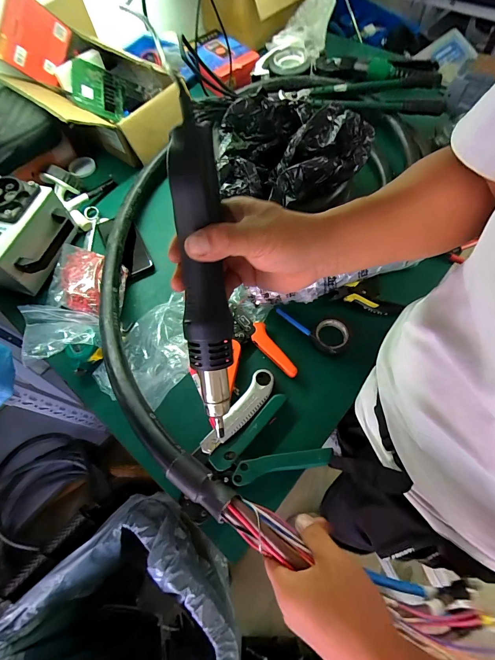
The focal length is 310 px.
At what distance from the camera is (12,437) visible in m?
1.036

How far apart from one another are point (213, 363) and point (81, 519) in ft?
2.200

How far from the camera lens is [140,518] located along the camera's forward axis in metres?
0.706

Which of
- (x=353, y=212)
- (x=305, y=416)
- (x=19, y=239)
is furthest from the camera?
(x=19, y=239)

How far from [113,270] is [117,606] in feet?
3.296

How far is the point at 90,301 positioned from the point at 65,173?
31.5cm

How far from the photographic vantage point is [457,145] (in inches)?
10.75

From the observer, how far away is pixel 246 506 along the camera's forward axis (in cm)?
31.0

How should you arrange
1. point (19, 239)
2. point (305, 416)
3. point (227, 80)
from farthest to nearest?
point (227, 80), point (19, 239), point (305, 416)

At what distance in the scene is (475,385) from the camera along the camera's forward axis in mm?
237

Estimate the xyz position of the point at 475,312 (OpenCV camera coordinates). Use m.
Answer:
(0.173, -0.014, 0.239)

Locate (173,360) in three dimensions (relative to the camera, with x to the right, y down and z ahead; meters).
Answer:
(-0.109, 0.044, 0.462)

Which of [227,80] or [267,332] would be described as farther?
[227,80]

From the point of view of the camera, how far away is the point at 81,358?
0.515 meters

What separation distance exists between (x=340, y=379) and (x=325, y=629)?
0.325m

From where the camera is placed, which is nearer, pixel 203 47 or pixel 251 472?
pixel 251 472

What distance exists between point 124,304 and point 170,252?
360 mm

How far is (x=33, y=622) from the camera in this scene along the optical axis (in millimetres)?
649

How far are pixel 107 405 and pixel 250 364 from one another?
229mm

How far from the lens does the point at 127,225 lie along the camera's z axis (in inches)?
24.45

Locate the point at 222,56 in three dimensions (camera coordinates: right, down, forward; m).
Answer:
(-0.065, -0.698, 0.802)

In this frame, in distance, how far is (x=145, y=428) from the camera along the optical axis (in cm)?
37.6

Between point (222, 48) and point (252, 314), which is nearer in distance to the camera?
point (252, 314)
